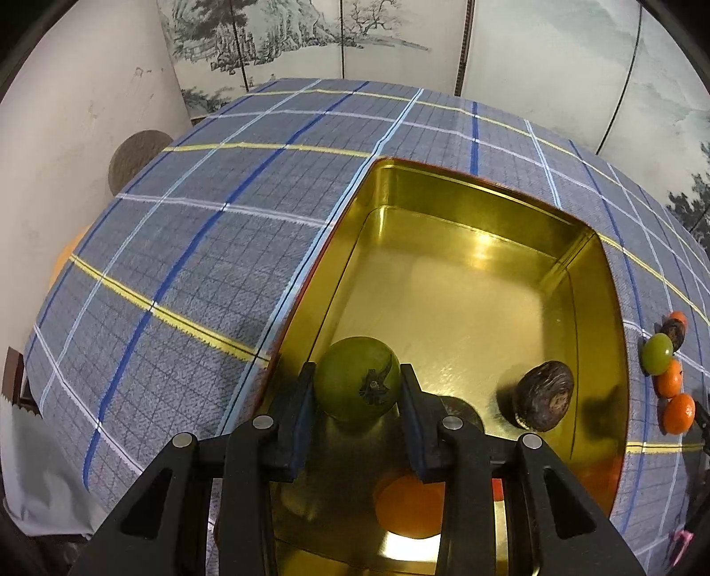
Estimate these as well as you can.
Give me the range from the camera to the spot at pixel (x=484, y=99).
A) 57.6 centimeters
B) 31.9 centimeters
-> A
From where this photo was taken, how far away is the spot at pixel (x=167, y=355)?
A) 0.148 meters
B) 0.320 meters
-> A
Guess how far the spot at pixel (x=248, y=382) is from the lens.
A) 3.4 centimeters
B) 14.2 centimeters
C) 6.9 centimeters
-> B
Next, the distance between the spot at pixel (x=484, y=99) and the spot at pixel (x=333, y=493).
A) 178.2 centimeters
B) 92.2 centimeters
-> B
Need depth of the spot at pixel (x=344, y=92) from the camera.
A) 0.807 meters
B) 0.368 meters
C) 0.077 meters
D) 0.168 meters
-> B
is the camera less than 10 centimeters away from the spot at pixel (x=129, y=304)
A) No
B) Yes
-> A
